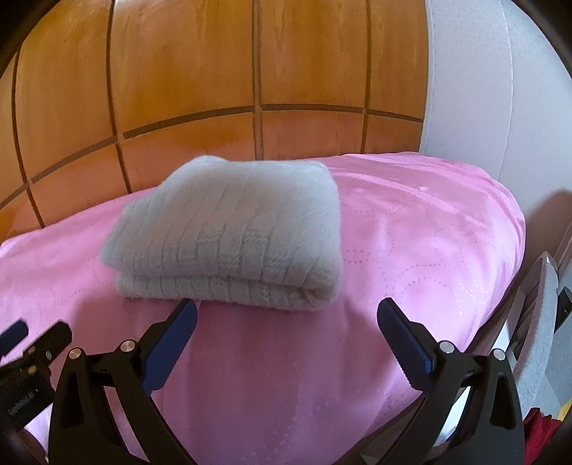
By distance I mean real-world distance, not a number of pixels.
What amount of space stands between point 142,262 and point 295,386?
0.539 feet

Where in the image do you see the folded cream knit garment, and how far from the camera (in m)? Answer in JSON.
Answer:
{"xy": [232, 236], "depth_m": 0.168}

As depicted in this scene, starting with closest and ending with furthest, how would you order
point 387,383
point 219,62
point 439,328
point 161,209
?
point 387,383, point 439,328, point 161,209, point 219,62

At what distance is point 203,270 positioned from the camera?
0.560 feet

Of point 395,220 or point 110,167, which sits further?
point 110,167

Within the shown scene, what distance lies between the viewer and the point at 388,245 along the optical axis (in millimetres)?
252

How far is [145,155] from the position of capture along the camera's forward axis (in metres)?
0.475

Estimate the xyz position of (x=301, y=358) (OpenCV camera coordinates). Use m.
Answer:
(0.014, 0.092, 0.150)

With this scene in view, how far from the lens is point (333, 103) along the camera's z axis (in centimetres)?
60.2

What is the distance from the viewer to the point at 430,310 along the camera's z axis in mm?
170

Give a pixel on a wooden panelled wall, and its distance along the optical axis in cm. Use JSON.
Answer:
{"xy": [200, 82], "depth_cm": 43.3}

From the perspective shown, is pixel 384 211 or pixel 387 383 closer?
pixel 387 383

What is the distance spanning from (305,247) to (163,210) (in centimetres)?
15.3

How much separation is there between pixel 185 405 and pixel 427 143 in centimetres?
115.2

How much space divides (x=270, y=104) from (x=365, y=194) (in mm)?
386

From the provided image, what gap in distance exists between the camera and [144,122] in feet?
1.397

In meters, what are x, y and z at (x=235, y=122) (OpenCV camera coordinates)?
(-0.128, -0.314, 0.532)

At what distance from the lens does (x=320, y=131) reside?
643 mm

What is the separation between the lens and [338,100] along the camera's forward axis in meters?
0.601
